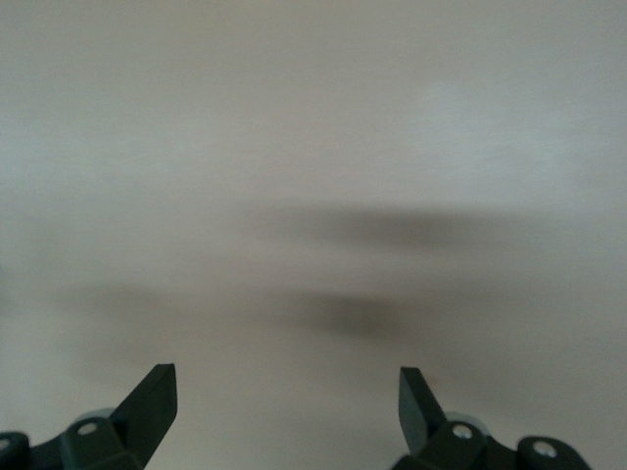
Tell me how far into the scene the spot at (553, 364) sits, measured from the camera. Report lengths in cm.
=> 29.3 centimeters
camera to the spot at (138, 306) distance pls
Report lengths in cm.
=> 43.5 centimeters
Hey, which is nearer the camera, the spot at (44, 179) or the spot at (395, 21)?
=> the spot at (395, 21)
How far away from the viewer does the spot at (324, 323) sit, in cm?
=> 35.6 centimeters
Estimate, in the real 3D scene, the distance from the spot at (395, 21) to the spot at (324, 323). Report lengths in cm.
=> 26.7 centimeters
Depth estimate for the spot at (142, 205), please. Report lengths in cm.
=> 41.5 centimeters
